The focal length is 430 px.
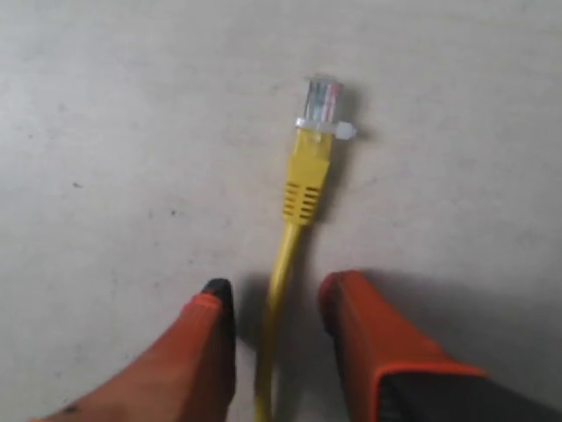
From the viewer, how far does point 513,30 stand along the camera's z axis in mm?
116

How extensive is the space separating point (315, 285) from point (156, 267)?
0.052 metres

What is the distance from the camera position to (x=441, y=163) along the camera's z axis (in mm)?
120

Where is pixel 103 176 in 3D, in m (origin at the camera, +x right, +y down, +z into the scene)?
(-0.053, -0.005, 0.131)

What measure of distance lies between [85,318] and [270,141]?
0.080 metres

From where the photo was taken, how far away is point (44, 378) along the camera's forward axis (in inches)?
5.46

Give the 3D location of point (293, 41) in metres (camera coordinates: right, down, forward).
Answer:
(0.004, -0.042, 0.122)

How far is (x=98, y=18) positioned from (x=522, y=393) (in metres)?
0.161

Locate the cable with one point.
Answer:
(290,245)

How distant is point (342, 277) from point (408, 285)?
0.023 meters

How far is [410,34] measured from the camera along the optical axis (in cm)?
11.9

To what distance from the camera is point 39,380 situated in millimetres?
139

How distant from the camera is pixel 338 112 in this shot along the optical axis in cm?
11.4

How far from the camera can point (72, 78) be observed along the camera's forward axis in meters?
0.130

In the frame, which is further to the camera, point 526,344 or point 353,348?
point 526,344

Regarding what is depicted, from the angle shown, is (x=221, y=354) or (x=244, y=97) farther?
(x=244, y=97)

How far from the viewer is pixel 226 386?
68mm
